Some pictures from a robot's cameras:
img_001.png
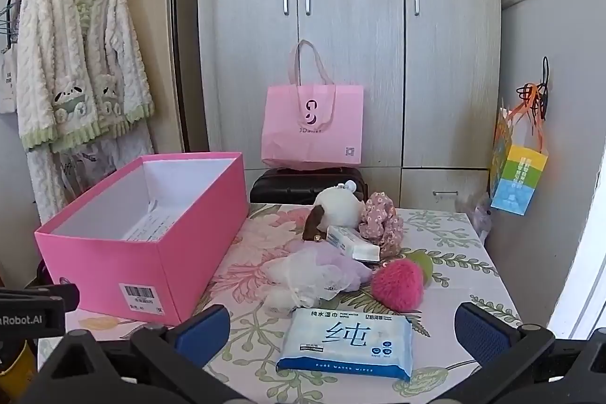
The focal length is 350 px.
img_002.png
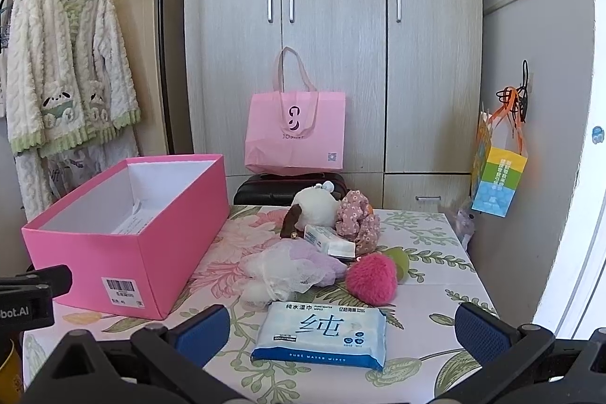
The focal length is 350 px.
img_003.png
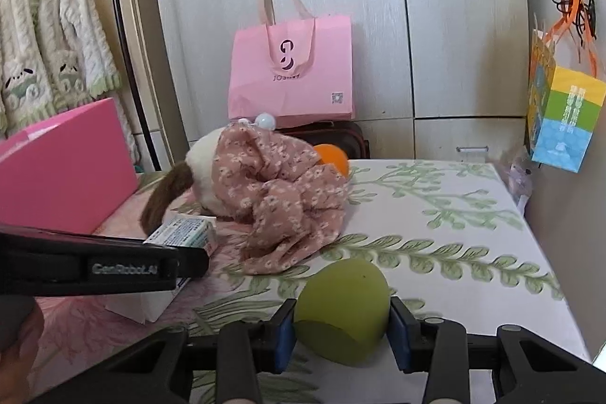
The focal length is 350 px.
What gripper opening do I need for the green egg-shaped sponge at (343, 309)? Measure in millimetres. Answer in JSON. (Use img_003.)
{"value_mm": 34}
